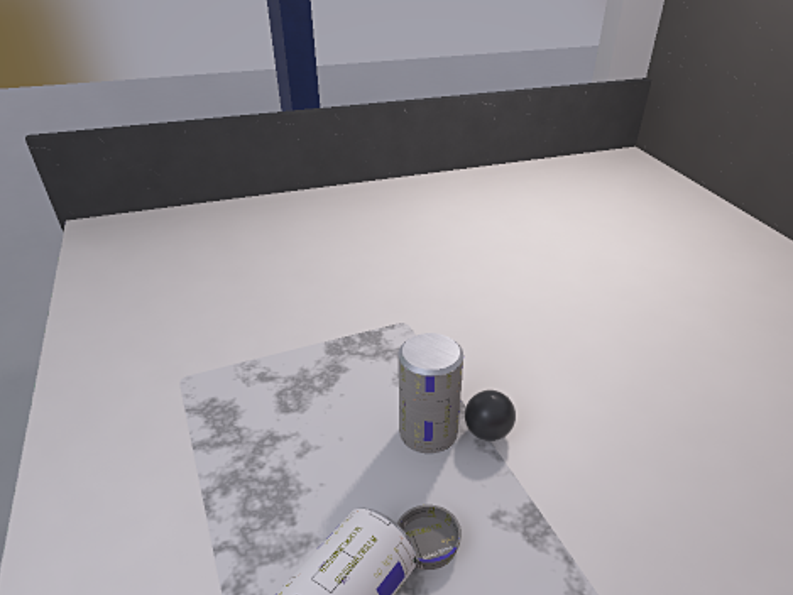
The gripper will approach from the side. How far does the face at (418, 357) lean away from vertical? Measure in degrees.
89

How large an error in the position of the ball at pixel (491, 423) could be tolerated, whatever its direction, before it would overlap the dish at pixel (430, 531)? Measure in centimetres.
10.0

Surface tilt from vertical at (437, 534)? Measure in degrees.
90

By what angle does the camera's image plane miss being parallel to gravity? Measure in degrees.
34

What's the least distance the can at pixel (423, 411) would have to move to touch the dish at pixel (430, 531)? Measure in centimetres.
7.7

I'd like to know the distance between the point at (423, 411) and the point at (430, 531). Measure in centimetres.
11.8

